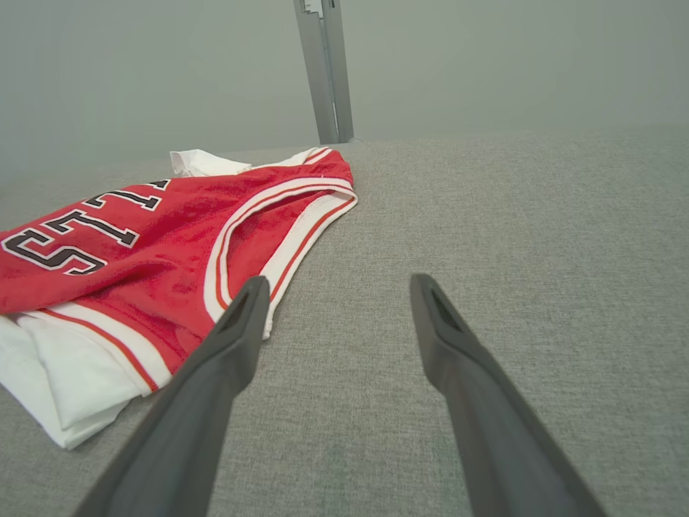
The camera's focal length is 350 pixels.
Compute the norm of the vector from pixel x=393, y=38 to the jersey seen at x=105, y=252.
53.5cm.
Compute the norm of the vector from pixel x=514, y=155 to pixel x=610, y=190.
8.2cm.
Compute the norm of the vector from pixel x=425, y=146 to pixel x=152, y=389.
31.0cm.
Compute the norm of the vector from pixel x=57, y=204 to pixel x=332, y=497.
41.2cm.
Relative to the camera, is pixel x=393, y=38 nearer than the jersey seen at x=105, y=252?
No.
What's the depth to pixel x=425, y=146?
35.5cm.
